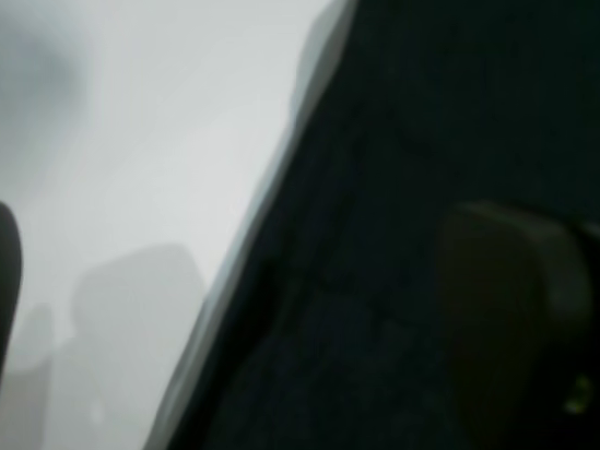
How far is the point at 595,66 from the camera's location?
9.38 inches

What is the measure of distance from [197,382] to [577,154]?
163 mm

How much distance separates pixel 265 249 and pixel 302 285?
0.058 ft

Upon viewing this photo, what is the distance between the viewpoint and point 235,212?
0.195m

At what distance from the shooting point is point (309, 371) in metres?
0.200

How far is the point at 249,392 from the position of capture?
19.3 centimetres

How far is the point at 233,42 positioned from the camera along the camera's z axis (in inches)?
7.76

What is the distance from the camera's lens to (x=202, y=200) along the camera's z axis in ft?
0.631

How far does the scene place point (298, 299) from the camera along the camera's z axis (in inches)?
7.86

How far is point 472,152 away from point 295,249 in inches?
2.93

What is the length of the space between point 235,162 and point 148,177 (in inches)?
1.14

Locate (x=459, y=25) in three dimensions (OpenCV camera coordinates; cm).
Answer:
(5.6, -7.1, 22.1)

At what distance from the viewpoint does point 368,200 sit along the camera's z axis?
0.684 feet

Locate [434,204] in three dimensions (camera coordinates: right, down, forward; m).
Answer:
(0.046, -0.007, 0.216)

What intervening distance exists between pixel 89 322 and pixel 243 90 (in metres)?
0.091

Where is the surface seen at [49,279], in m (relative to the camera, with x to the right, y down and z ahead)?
(-0.078, 0.017, 0.177)

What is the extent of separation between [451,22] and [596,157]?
0.249 feet

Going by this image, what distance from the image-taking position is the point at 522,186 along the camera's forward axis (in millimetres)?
226
